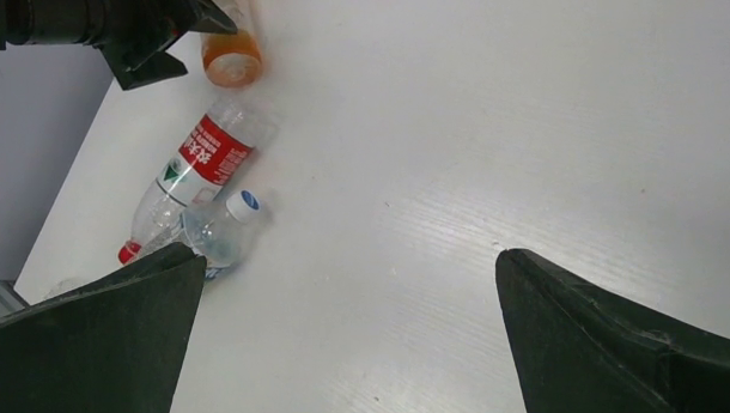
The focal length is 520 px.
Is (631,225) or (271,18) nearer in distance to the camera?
(631,225)

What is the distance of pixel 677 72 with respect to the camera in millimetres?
394

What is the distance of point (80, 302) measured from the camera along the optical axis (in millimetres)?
93

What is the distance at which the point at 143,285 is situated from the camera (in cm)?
10.8

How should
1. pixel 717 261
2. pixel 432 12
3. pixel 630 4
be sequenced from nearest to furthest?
1. pixel 717 261
2. pixel 630 4
3. pixel 432 12

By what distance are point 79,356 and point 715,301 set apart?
1.277ft

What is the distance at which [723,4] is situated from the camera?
391 millimetres

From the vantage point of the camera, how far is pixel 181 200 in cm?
53.6

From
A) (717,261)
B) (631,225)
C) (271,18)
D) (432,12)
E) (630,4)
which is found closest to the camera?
(717,261)

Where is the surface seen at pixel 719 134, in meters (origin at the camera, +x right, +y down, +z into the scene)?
(0.256, -0.052, 0.371)

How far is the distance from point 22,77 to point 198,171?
0.35 meters

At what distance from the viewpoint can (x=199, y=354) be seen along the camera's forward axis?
21.30 inches

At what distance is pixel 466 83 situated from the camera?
1.560 feet

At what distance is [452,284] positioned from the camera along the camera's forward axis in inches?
17.12

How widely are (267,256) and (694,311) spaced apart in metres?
0.37

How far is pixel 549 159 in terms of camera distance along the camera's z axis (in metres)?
0.42

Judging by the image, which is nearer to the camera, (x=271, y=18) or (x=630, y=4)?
(x=630, y=4)

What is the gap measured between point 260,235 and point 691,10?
0.43m

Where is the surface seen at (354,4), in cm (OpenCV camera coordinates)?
(-1.1, -22.3, 56.1)

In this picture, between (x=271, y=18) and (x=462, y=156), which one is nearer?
(x=462, y=156)

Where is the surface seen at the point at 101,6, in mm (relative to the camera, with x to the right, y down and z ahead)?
(-227, -172, 432)

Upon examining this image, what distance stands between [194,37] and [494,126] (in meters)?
0.43

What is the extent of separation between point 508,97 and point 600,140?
87mm
